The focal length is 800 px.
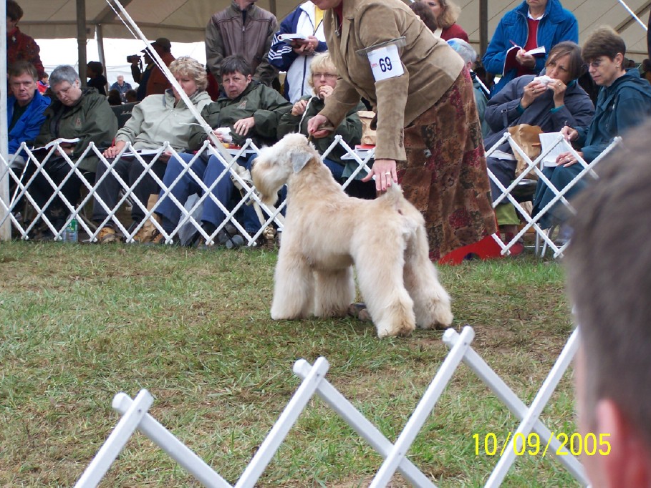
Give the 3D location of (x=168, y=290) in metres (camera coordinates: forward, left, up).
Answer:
(4.53, 0.89, -0.26)

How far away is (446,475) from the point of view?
83.0 inches

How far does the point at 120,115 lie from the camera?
8.51 meters

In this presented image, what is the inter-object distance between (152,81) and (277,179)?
5.15 m

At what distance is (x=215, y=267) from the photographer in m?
5.27

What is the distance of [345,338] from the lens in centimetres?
342

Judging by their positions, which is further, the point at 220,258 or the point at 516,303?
the point at 220,258

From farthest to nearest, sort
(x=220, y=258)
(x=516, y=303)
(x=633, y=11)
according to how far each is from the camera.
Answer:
(x=633, y=11) > (x=220, y=258) > (x=516, y=303)

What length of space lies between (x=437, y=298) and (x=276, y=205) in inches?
113

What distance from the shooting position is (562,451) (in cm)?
185

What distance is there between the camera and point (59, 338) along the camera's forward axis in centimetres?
350

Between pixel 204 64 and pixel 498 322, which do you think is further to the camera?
pixel 204 64

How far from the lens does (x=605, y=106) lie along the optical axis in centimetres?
534

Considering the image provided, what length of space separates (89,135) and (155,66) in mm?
1836

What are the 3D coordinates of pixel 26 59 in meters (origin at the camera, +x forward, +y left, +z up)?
(8.35, 3.10, 1.92)

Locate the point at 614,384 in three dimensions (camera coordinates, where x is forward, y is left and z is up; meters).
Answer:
(0.46, -0.17, -0.08)

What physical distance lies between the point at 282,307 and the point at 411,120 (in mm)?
1037

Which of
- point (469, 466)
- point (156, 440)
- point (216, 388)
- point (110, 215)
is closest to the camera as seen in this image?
point (156, 440)

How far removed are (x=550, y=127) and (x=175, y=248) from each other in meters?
2.97

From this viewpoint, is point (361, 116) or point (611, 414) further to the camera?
point (361, 116)

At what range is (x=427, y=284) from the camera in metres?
3.55

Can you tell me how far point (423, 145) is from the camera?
359 cm

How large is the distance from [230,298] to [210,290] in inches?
9.5
